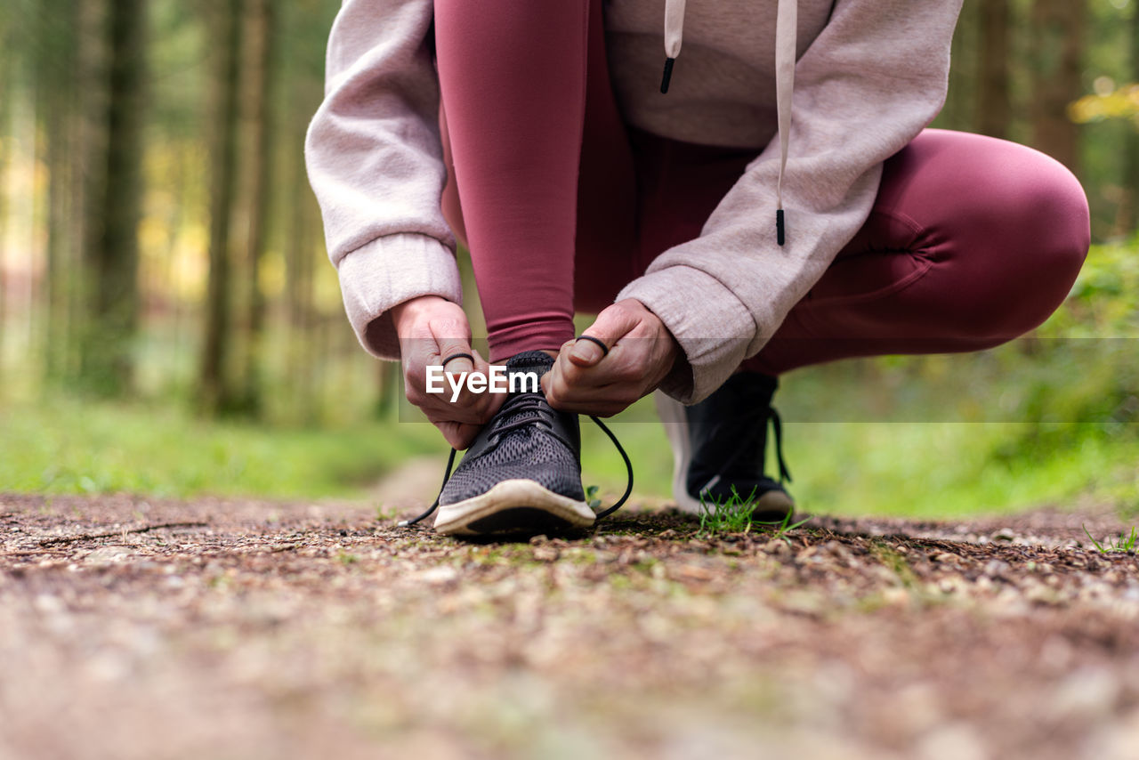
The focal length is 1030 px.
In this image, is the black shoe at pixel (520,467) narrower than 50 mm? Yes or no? No
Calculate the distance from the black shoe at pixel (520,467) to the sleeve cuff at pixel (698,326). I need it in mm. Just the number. 146
